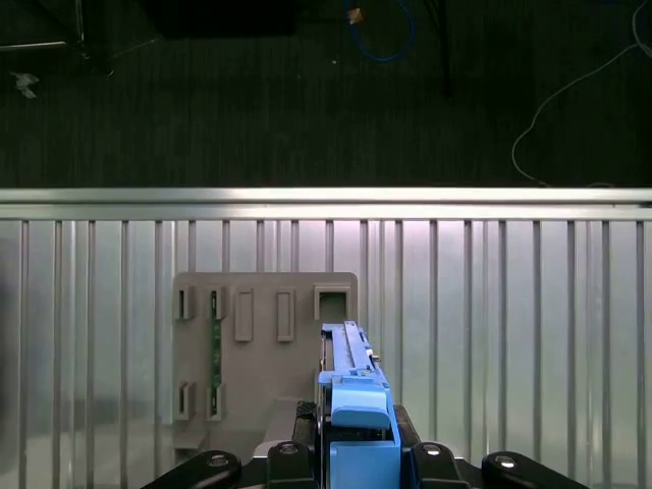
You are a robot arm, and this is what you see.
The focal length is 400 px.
Need to know the nearer one: the disk at <354, 392> or the grey slotted holder at <261, 336>. -> disk
Please report the distance between the lens and point <365, 192>. Use feet. -> 1.5
What's the range from the camera to point <620, 175>? Use feet. -> 4.2
Camera distance of point <178, 70>? Use feet. -> 4.2
